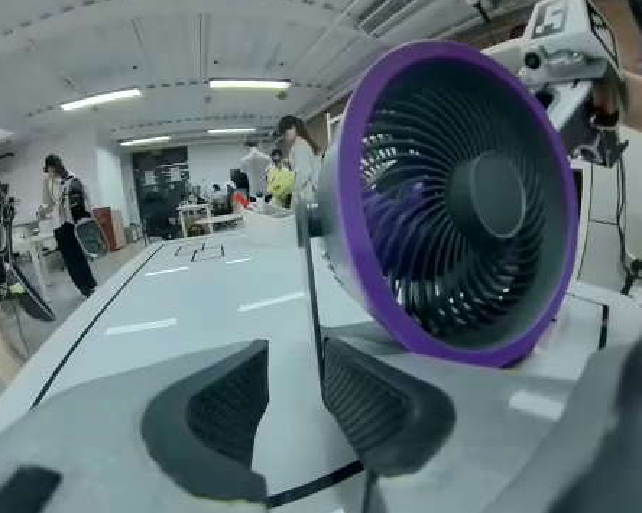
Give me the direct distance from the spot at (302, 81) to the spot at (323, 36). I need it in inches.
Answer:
68.7
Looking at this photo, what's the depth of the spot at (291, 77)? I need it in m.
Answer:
3.078
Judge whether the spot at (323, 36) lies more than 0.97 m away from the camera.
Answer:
Yes
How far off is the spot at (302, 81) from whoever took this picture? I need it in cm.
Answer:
338.1
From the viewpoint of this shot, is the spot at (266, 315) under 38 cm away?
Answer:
Yes
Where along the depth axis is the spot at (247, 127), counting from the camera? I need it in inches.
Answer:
177.1
